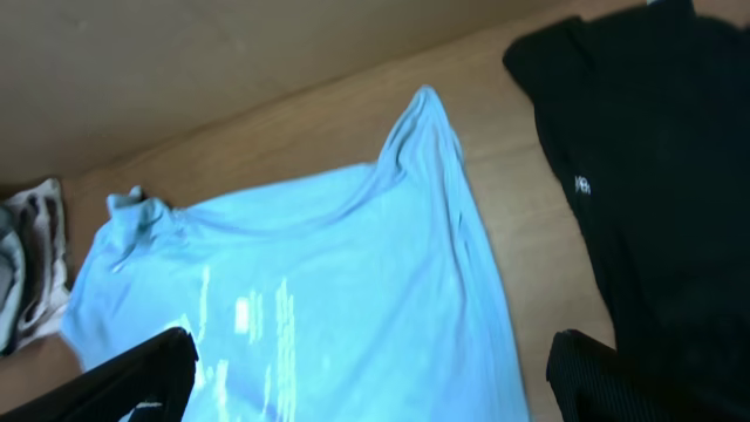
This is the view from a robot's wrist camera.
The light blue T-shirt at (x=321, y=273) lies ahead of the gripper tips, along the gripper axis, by 13.3 in.
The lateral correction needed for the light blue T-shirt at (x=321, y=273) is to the left.
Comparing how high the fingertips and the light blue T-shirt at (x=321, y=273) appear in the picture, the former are lower.
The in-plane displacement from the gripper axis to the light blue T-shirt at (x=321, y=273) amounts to 2.6 in left and 8.2 in down.
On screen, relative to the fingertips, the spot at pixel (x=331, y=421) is lower.
